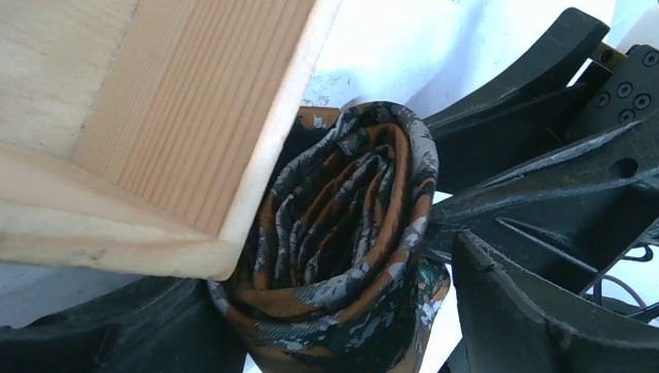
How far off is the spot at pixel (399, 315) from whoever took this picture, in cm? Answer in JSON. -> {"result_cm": 10}
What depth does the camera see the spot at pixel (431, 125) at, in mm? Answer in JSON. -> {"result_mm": 187}
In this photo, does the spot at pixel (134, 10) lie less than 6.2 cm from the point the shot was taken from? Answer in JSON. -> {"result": false}
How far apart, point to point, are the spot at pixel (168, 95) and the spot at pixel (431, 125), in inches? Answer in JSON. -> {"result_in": 5}
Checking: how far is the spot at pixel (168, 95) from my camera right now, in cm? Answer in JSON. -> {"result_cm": 9}
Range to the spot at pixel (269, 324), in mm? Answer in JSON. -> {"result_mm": 98}
